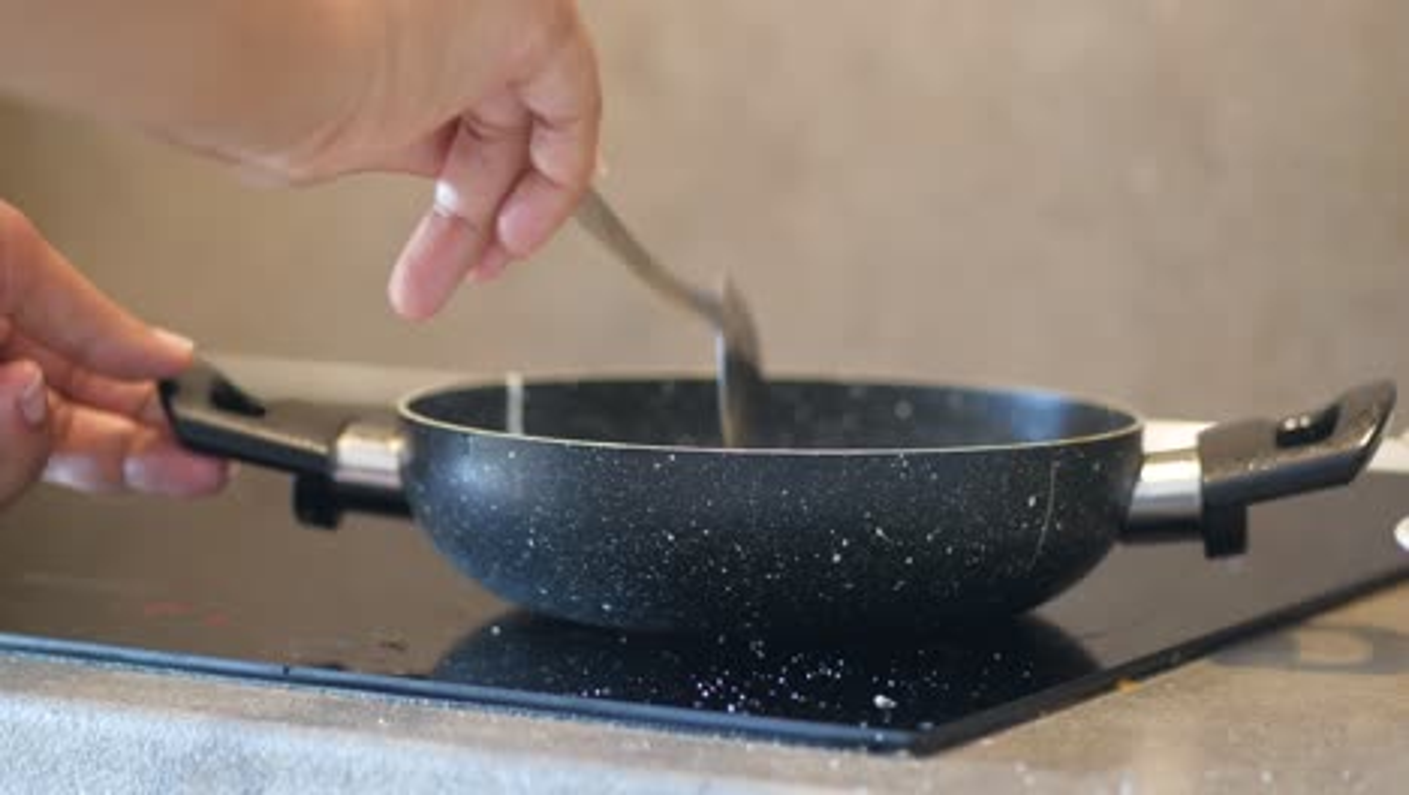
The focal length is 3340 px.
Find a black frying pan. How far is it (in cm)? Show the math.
Location: (778, 501)
Edge pixels: (182, 438), (1356, 474)
Span in pixels = sqrt((1356 - 182)**2 + (474 - 438)**2) = 1175 px
Real span ~ 35.1 cm
Depth = focal length * real span / span in pixels = 3340 * 35.1 / 1175 = 99.8 cm
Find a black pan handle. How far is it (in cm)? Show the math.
Location: (1256, 468)
Edge pixels: (1130, 522), (1392, 408)
Span in pixels = sqrt((1392 - 1130)**2 + (522 - 408)**2) = 286 px
Real span ~ 9.1 cm
Depth = focal length * real span / span in pixels = 3340 * 9.1 / 286 = 106.3 cm
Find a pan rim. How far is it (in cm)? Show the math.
Location: (1121, 423)
Edge pixels: (398, 411), (1139, 423)
Span in pixels = sqrt((1139 - 398)**2 + (423 - 411)**2) = 741 px
Real span ~ 24.6 cm
Depth = focal length * real span / span in pixels = 3340 * 24.6 / 741 = 110.9 cm
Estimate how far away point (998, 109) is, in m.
1.643
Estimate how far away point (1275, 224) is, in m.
1.581
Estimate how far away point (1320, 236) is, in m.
1.569
